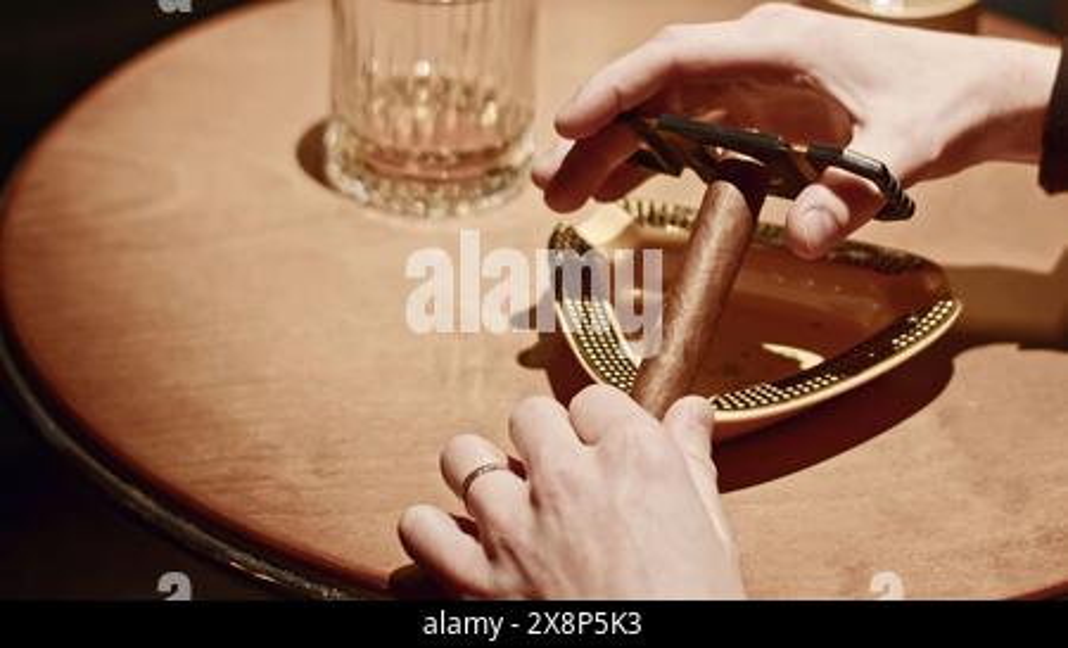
Say the depth of the brown cigar.
1) 25 inches
2) 40 inches
2
Say the depth of the gold ashtray.
1) 44 inches
2) 209 inches
3) 96 inches
1
Say the depth of the black cigar cutter handle.
1) 40 inches
2) 27 inches
1
Is the gold ashtray the larger one, or is the black cigar cutter handle?
1) the gold ashtray
2) the black cigar cutter handle
1
Estimate the brown cigar's real width, not how big it looks in the image.
1) 2 inches
2) 3 inches
3) 1 inch
3
